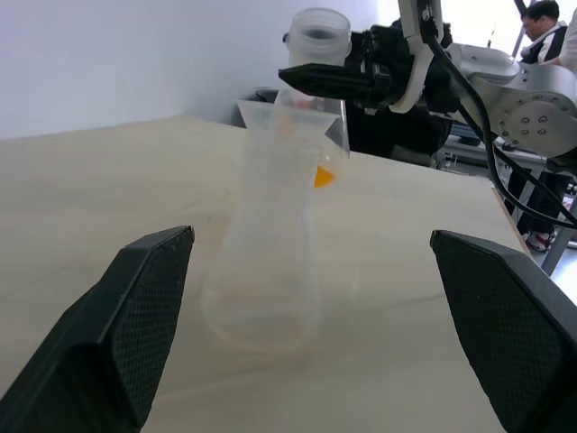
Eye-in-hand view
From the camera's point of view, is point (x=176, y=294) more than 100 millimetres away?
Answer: no
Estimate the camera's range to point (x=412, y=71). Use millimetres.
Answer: 250 millimetres
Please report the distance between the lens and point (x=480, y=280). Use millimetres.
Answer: 78 millimetres
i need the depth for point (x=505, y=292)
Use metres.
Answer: 0.069 metres
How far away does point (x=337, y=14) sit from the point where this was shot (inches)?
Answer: 9.9 inches
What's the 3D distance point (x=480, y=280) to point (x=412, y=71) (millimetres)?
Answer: 213 millimetres
